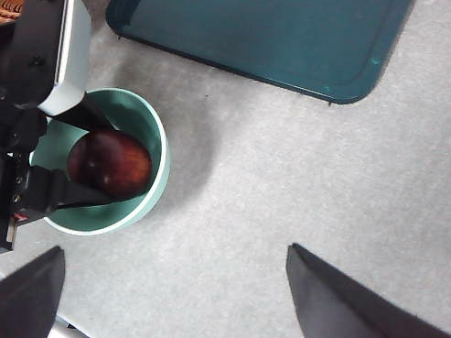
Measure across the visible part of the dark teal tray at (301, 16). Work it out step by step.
Physical size ≈ 26.8 cm
Opposite edges: (108, 21), (402, 21)
Apparent size = 402 - 108 = 294 px
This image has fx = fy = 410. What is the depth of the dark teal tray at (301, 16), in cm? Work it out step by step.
Distance = focal length * physical size / apparent size = 410 * 26.8 / 294 = 37.4 cm
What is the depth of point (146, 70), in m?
0.399
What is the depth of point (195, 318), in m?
0.317
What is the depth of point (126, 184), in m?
0.315
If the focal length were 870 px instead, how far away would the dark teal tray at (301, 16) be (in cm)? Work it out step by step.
Distance = focal length * physical size / apparent size = 870 * 26.8 / 294 = 79.3 cm
